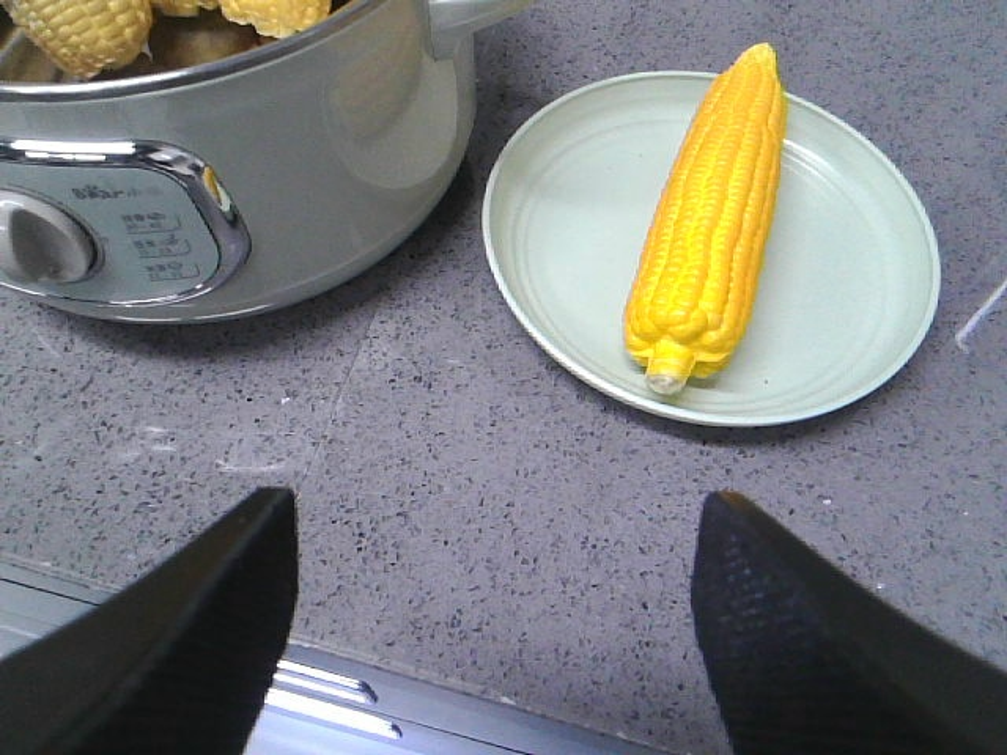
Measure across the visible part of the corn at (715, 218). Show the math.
True span ≈ 4.6 cm
Opposite edges: (660, 202), (767, 234)
Span in the image = √((767 − 660)² + (234 − 202)²) = 112 px
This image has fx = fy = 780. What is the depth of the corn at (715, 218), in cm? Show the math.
Depth = focal length × true span / span in the image = 780 × 4.6 / 112 = 32.0 cm
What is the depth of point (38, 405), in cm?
32.2
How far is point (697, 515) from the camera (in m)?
0.30
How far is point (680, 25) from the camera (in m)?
0.47
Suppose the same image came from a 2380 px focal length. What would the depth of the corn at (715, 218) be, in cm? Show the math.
Depth = focal length × true span / span in the image = 2380 × 4.6 / 112 = 97.8 cm
